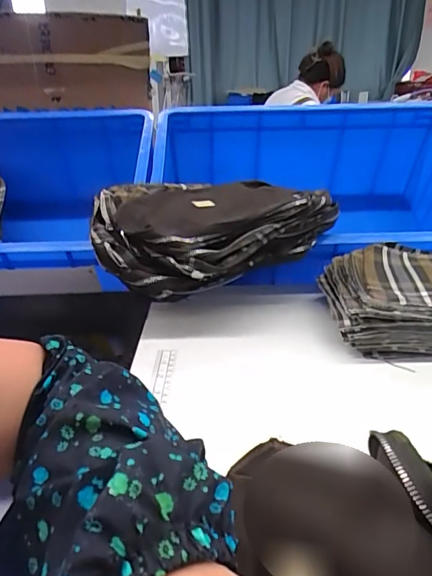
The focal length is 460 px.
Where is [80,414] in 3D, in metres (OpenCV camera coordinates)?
(-0.083, 0.077, 0.278)

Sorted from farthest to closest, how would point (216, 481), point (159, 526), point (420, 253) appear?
point (420, 253)
point (216, 481)
point (159, 526)

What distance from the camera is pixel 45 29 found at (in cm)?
81.8

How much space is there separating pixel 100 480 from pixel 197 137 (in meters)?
0.716

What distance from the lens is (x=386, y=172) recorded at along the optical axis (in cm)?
92.4

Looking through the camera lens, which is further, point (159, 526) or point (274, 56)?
point (274, 56)

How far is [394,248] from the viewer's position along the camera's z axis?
1.967 ft

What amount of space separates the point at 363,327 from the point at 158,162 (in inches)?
19.75

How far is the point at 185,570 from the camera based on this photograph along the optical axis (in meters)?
0.190

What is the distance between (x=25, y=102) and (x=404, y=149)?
0.755 metres

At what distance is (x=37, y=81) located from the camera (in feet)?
2.933

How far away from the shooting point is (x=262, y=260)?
1.903ft

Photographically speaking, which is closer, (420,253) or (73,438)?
(73,438)

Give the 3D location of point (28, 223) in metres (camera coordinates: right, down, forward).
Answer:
(-0.352, -0.120, 0.855)

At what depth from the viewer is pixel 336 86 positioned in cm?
218.2

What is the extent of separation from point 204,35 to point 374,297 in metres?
2.350

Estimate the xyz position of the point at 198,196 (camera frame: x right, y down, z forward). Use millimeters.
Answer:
(-25, -130, 644)

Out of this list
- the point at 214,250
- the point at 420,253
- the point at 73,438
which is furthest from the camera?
the point at 420,253

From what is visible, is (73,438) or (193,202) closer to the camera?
(73,438)

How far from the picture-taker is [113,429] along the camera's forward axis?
0.274 meters

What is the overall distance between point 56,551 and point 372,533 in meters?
0.164

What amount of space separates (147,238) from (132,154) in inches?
12.93

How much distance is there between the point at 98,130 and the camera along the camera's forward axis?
0.795 meters
